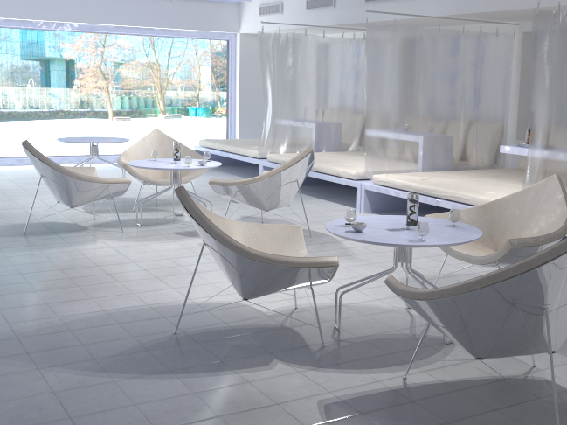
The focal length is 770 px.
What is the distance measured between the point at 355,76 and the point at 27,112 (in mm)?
5632

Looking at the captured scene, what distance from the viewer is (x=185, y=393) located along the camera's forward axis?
128 inches

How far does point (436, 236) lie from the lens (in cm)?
386

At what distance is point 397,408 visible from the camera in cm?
310

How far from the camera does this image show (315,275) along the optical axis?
146 inches

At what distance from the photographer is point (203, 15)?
469 inches

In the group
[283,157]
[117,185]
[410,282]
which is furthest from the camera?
[283,157]

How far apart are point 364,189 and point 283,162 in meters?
1.68

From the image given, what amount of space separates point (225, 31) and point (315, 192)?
4.21 metres

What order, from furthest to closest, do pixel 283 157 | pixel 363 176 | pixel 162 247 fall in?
1. pixel 283 157
2. pixel 363 176
3. pixel 162 247

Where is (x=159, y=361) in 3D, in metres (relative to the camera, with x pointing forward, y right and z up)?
(3.61, -0.57, -0.68)

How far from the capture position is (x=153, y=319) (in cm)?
423

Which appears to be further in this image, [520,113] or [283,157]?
[283,157]

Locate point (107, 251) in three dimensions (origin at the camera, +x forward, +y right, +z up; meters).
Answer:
(5.85, -1.30, -0.29)

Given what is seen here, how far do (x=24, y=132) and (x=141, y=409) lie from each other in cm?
1043

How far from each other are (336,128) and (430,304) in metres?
7.23

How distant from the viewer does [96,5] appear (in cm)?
1113

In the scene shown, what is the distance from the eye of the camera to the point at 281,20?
11.0 meters

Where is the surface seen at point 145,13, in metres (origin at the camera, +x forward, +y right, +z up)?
(11.47, -2.02, 2.91)

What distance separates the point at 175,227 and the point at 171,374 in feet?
11.2

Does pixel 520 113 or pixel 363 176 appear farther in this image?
pixel 520 113

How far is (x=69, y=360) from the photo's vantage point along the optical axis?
3614mm
